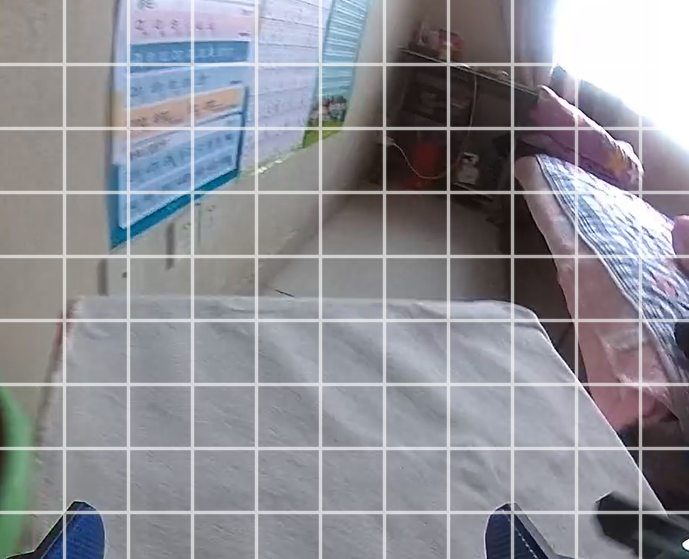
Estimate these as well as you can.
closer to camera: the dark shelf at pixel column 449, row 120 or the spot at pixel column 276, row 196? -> The spot at pixel column 276, row 196 is nearer the lens.
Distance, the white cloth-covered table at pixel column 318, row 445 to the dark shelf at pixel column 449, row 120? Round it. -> I get 2.4 metres.
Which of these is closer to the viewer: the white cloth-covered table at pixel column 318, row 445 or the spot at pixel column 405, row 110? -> The white cloth-covered table at pixel column 318, row 445 is closer.
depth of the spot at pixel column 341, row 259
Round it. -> It's roughly 1.6 metres from the lens.
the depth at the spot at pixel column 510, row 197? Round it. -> Looks like 2.3 metres.
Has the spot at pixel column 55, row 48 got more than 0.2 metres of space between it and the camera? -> Yep.
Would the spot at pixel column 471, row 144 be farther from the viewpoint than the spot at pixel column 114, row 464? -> Yep.
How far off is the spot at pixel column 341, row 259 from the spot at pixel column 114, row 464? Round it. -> Just about 1.4 metres.
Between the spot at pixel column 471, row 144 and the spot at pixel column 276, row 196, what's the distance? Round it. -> About 1.6 metres, straight-line.
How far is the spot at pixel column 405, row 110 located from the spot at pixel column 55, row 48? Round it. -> ~2.2 metres
